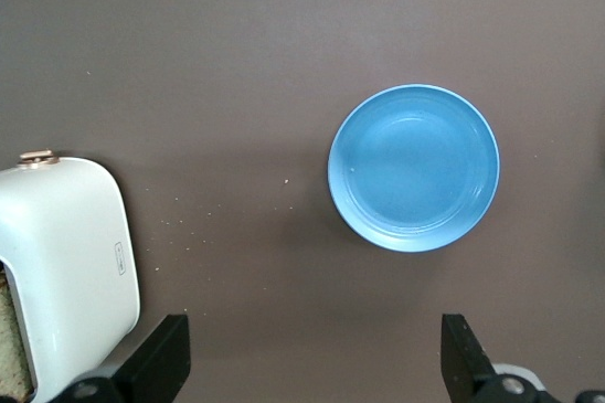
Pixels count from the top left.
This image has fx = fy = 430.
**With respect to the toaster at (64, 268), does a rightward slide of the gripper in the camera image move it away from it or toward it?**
away from it

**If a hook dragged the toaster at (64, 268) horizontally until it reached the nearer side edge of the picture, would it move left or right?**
left

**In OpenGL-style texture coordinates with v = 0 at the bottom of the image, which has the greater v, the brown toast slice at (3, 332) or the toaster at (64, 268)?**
the toaster

